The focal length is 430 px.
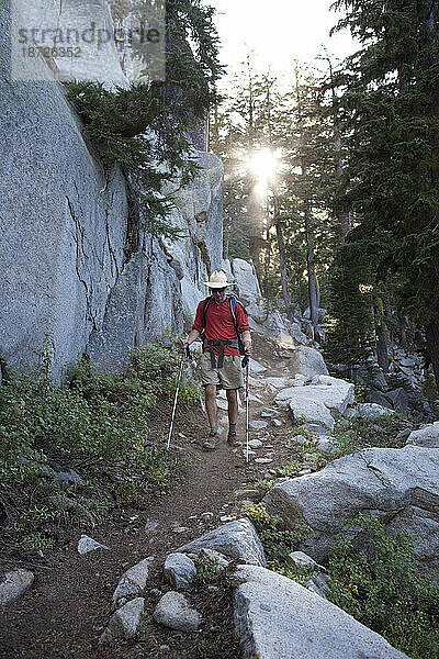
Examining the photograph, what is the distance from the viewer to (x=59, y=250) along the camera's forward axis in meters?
6.83

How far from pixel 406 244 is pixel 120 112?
6.29 metres

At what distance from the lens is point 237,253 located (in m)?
37.1

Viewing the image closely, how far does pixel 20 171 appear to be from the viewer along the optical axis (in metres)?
6.00

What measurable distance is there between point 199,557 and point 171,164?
24.3 ft

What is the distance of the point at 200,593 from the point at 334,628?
102cm

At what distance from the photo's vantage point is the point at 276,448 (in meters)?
7.93

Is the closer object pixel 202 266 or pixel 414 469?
pixel 414 469

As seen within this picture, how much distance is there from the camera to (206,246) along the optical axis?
20094mm

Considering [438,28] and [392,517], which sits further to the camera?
[438,28]

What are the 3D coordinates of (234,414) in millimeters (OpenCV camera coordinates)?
(271, 1558, 7953)

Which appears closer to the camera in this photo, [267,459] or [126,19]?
[267,459]

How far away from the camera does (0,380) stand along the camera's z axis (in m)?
5.24

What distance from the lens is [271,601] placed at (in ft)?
9.75

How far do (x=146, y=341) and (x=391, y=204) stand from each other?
21.8 feet

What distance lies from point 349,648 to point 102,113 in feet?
27.6

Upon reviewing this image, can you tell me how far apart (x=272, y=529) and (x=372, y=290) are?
16.7m

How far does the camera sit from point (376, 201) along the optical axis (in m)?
10.2

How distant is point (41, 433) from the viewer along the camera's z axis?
14.4ft

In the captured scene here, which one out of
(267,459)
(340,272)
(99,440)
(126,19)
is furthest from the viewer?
(340,272)

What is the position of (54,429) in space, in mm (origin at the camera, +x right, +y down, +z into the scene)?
(-1824, 1109, 4793)

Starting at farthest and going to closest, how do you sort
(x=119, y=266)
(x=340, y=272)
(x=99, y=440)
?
(x=340, y=272)
(x=119, y=266)
(x=99, y=440)

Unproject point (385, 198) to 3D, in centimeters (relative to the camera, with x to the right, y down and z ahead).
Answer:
(388, -306, 1012)
